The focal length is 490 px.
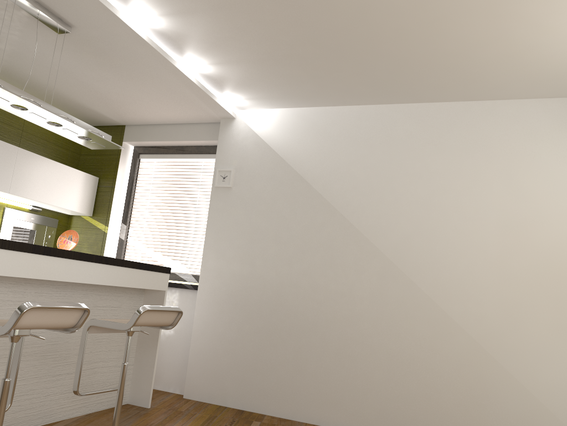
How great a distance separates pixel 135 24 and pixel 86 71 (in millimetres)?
919

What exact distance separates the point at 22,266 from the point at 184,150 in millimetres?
2734

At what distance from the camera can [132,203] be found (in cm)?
545

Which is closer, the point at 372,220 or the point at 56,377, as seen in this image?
the point at 56,377

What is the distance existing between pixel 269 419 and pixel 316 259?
137 centimetres

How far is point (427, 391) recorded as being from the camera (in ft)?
12.3

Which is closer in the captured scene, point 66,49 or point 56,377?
point 56,377

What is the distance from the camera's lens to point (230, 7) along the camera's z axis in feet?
10.2

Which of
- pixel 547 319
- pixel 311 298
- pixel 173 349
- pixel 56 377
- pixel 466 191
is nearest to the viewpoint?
pixel 56 377

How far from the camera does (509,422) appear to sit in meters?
3.54

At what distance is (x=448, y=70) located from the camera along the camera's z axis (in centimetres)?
362

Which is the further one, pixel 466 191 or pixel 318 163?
pixel 318 163

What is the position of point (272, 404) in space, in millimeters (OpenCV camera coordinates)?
(-96, 1619, 4156)

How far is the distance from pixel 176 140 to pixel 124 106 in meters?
0.61

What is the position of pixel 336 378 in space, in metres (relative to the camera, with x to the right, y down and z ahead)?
(0.44, 1.35, 4.01)

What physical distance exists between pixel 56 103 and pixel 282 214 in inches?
102

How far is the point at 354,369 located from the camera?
398 cm

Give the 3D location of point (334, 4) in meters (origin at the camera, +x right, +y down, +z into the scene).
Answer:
(0.31, -1.26, 2.97)

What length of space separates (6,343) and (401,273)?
112 inches

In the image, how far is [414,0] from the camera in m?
2.84

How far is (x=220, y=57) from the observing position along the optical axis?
3797mm

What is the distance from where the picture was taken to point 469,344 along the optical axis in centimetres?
373

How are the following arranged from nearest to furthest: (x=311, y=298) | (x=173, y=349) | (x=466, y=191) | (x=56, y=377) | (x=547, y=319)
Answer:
(x=56, y=377)
(x=547, y=319)
(x=466, y=191)
(x=311, y=298)
(x=173, y=349)
